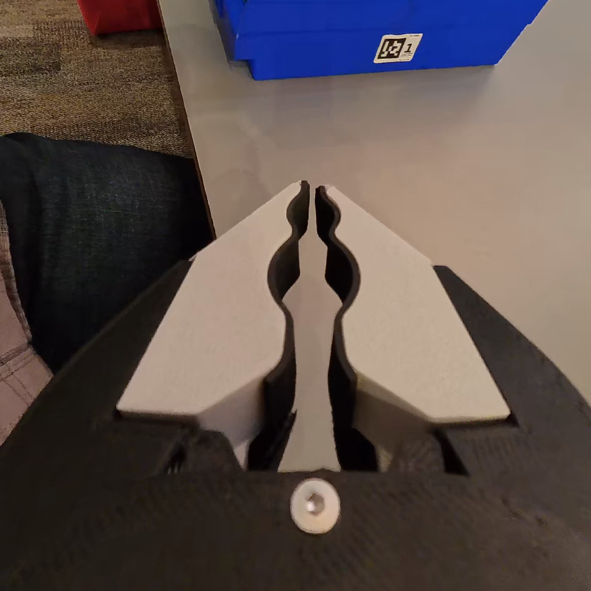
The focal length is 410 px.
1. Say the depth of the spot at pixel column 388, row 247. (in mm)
approx. 99 mm
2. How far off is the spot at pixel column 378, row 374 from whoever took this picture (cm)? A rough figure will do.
approx. 7 cm
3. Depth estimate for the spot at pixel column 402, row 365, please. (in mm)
approx. 74 mm
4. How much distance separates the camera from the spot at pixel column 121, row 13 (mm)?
approx. 1199 mm
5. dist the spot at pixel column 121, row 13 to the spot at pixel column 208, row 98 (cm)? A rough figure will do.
approx. 124 cm
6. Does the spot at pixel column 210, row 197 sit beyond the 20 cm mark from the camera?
yes
